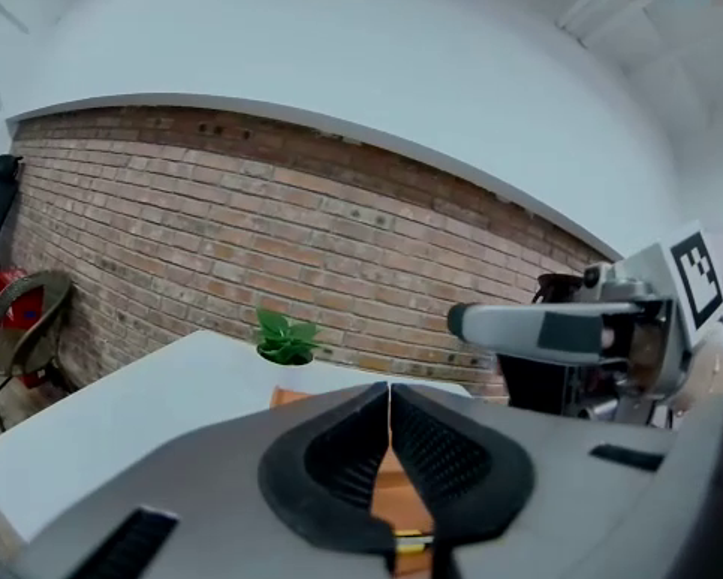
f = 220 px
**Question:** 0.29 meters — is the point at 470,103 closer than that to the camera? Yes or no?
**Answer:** no

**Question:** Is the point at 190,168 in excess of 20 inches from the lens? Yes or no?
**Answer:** yes

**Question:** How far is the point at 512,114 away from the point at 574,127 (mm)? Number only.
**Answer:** 402

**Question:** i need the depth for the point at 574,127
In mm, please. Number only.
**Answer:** 601

